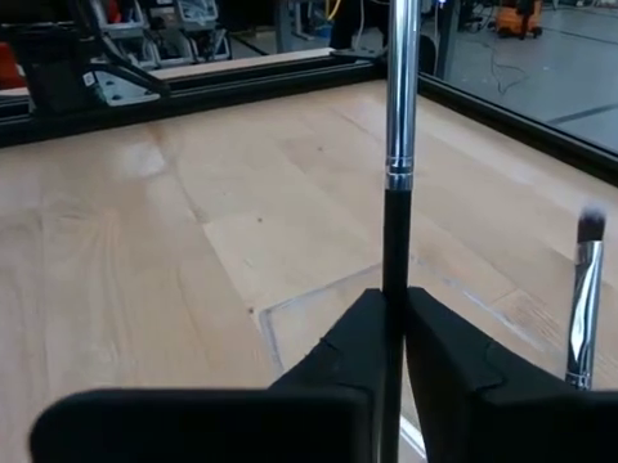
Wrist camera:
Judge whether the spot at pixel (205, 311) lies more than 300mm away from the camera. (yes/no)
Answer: No.
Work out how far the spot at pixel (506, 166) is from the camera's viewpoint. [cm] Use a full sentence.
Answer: The spot at pixel (506, 166) is at a depth of 34.4cm.
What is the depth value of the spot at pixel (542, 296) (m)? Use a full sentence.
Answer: The depth of the spot at pixel (542, 296) is 0.222m.
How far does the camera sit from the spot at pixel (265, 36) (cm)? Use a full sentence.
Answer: The distance from the camera to the spot at pixel (265, 36) is 331.5cm.
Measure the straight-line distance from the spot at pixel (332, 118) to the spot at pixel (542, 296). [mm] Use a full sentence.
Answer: A straight line from the spot at pixel (332, 118) to the spot at pixel (542, 296) would be 284mm long.
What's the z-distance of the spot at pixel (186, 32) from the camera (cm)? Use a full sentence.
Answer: The spot at pixel (186, 32) has a depth from the camera of 181.4cm.
